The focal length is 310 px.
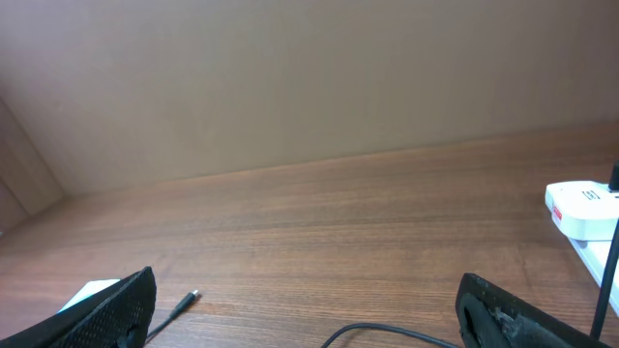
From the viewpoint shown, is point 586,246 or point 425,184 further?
point 425,184

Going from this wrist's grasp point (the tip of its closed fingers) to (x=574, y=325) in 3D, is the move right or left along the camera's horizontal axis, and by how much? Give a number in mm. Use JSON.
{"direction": "right", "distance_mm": 207}

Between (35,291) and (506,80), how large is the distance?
82.8 cm

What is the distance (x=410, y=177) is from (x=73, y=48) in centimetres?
75.9

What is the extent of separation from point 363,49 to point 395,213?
0.289m

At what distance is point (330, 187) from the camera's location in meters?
0.544

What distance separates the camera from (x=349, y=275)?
348 millimetres

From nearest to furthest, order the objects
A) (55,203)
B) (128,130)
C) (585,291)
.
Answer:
(585,291) < (128,130) < (55,203)

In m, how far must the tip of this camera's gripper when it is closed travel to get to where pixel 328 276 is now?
0.275

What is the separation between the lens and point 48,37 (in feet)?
2.253

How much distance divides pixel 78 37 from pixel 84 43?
0.052ft

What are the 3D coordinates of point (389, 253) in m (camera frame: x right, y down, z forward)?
(0.095, 0.093, 0.362)

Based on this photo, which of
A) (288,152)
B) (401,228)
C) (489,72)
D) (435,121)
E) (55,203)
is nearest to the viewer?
(401,228)

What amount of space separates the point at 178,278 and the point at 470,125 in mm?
534

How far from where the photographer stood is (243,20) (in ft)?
1.851

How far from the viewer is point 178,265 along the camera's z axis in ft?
1.491

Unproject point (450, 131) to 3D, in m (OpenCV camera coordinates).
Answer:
(0.261, -0.075, 0.567)

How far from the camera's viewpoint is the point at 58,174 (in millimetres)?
908

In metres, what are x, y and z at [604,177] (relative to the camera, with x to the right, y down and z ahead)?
(0.364, 0.005, 0.380)

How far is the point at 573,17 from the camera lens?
44.6 centimetres

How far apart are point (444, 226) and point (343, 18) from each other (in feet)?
1.206

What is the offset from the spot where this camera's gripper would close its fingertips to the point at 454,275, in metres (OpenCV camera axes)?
(0.147, 0.067, 0.215)

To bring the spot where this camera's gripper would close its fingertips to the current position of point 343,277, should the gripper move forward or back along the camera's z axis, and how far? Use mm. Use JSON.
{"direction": "forward", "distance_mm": 253}

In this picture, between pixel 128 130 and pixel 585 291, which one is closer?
pixel 585 291

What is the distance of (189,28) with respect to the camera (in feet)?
1.959

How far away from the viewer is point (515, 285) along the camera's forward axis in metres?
0.282

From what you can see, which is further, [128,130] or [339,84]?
[128,130]
